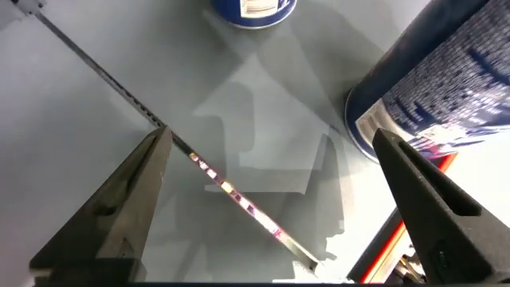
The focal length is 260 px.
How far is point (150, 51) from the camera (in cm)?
18.6
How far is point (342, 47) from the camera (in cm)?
18.7
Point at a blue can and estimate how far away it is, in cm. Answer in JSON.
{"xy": [252, 14], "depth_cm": 17.4}
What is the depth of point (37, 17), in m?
0.194
